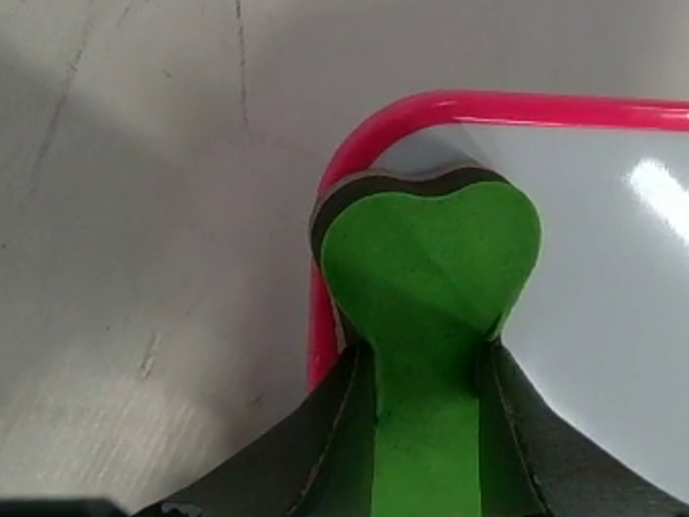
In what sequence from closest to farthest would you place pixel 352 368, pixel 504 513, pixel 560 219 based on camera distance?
1. pixel 504 513
2. pixel 352 368
3. pixel 560 219

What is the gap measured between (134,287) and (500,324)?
69 millimetres

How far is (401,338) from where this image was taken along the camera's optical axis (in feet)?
0.46

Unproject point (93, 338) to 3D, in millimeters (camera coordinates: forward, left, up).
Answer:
(150, 45, -15)

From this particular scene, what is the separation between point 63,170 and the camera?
13.8 cm

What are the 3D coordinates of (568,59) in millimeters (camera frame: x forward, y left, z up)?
(254, -74, 65)

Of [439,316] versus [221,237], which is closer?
[439,316]

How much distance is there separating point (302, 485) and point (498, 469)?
1.41 inches

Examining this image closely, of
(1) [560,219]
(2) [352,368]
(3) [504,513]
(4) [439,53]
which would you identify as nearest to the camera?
(3) [504,513]

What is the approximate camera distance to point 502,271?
0.14 metres

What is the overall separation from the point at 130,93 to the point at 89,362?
4.9cm

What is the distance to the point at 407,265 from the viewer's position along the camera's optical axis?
134 millimetres

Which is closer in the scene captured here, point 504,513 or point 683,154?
point 504,513

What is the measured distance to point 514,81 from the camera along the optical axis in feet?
0.76

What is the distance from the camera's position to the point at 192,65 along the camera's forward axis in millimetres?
151

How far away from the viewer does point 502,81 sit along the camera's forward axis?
228 millimetres

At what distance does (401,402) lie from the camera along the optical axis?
0.474 ft

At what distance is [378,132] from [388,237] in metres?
0.02

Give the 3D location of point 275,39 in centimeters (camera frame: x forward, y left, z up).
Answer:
(16.4, 1.4, 4.4)

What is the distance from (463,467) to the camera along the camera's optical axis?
150mm

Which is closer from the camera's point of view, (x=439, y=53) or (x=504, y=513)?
(x=504, y=513)

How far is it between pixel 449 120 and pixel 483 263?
1.13 inches
